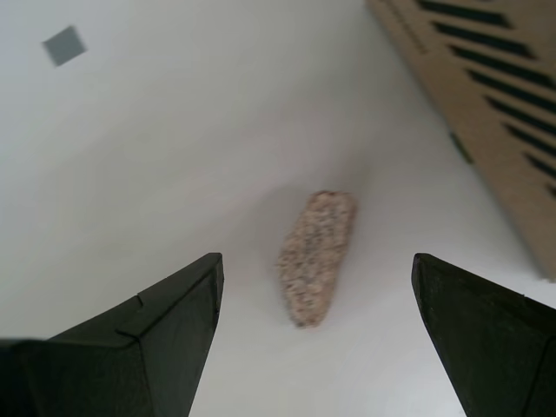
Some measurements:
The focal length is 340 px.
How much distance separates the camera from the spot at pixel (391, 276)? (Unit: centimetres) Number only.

19.3

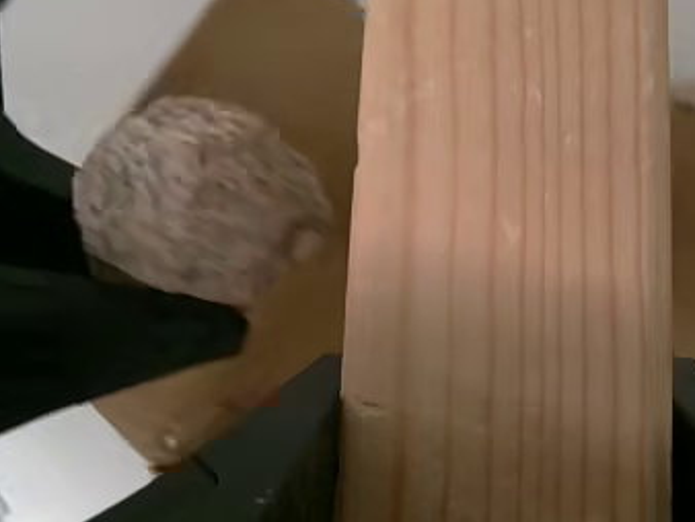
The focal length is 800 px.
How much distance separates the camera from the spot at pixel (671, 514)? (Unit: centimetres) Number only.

8.7

